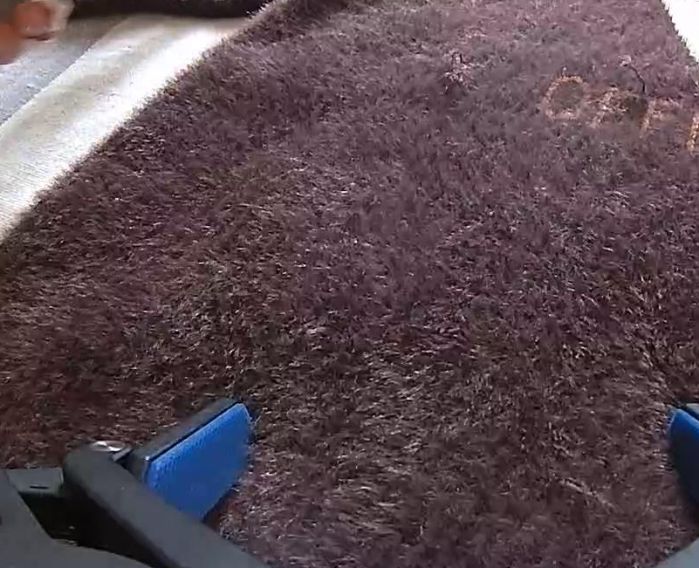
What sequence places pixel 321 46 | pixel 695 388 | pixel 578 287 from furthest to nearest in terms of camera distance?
pixel 321 46, pixel 578 287, pixel 695 388

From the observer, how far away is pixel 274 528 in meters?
0.13

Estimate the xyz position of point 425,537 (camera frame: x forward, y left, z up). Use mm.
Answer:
(125, -14, -52)

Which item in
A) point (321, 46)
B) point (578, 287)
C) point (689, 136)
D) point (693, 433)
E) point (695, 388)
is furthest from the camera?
point (321, 46)

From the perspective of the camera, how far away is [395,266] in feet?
0.57

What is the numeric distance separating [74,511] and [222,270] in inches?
4.07

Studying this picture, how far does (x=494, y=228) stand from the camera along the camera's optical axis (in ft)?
0.59

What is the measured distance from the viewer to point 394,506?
131mm

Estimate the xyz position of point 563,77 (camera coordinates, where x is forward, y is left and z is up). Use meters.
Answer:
(0.229, -0.080, 0.079)

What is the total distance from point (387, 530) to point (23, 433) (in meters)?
0.10

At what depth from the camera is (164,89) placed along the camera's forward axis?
0.24 meters

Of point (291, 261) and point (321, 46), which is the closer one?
point (291, 261)

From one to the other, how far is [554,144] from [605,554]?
13.3 cm

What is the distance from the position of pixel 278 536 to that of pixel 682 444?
87 millimetres

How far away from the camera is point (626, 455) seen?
13.0 centimetres

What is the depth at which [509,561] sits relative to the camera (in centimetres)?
11.9

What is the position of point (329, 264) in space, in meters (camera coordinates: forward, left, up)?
(0.178, 0.006, 0.005)

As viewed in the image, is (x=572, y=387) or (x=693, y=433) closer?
(x=693, y=433)

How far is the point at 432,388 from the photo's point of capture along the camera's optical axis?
14.9 cm

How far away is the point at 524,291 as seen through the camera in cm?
16.4

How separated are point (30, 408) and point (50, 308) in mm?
33

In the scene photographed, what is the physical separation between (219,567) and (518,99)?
19.7 centimetres

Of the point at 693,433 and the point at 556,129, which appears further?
the point at 556,129
